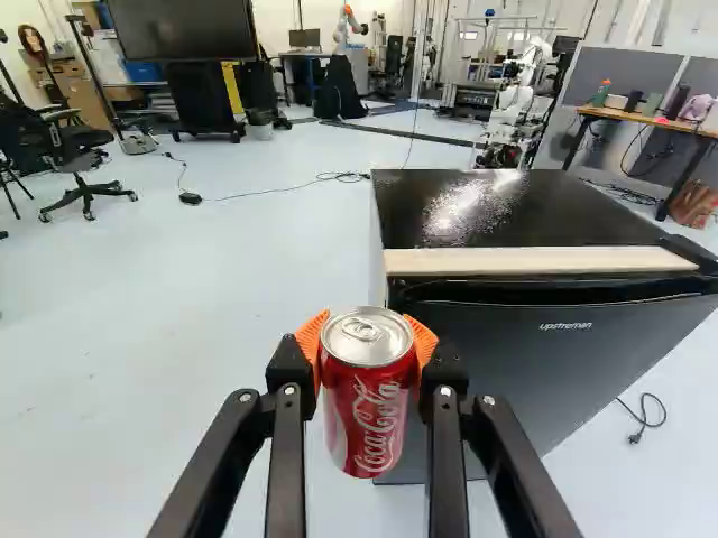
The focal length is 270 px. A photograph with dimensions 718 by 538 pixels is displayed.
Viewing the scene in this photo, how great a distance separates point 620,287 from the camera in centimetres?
34.6

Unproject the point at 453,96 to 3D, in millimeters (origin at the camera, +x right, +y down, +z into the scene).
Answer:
(1706, -3729, 5384)

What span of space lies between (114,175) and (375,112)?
493.0cm

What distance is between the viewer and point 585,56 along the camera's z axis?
2429mm

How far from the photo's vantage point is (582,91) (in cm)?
255.8

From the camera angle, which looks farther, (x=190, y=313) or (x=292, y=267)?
(x=292, y=267)

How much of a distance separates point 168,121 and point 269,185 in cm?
332.0

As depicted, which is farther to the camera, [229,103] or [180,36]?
[229,103]

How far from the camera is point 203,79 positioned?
10.882 feet

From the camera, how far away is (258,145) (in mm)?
3736

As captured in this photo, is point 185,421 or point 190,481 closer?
point 190,481

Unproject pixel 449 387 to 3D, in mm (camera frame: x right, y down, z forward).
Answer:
(39, 52, 131)

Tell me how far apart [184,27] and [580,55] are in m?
4.084

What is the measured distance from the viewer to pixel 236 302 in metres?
1.380

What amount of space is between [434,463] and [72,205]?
3417 millimetres

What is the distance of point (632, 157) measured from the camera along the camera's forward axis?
8.584ft

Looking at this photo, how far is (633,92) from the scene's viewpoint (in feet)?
7.355

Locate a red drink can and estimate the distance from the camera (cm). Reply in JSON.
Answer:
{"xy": [367, 418], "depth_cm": 16.1}

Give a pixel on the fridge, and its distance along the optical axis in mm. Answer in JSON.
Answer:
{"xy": [561, 349], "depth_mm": 386}
